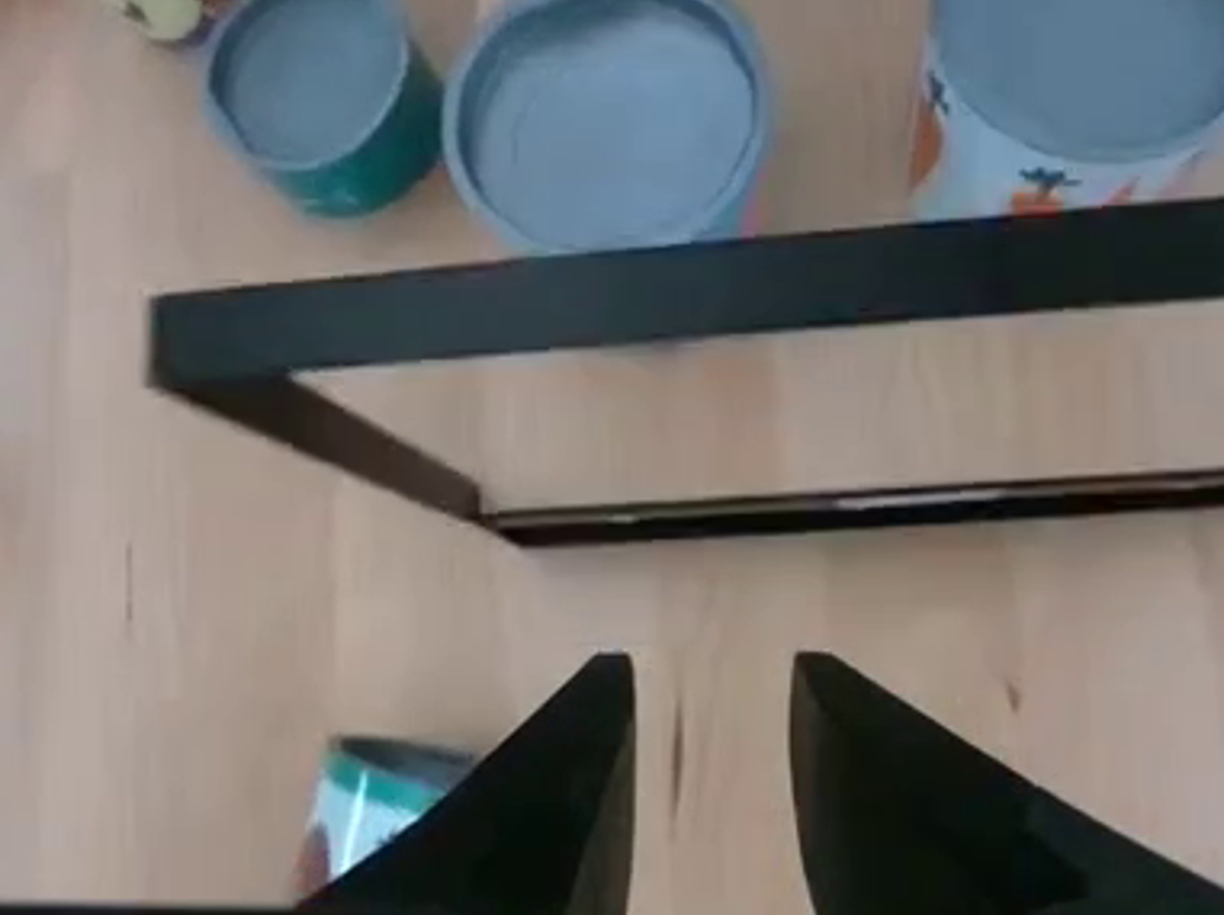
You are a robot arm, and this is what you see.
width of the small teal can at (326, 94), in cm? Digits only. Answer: 7.1
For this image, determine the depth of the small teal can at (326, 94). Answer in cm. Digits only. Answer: 30.2
